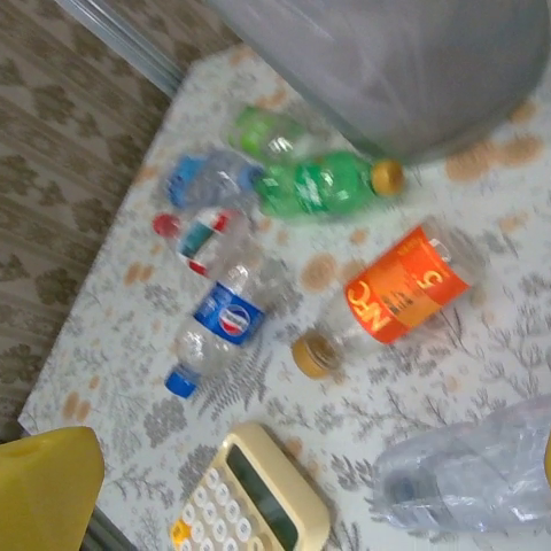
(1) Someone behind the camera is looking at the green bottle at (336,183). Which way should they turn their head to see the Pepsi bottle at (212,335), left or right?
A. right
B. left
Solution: B
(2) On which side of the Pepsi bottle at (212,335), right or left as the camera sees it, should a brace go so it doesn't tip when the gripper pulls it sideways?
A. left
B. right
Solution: B
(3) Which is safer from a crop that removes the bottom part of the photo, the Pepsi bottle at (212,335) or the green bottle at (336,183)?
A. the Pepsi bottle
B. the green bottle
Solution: B
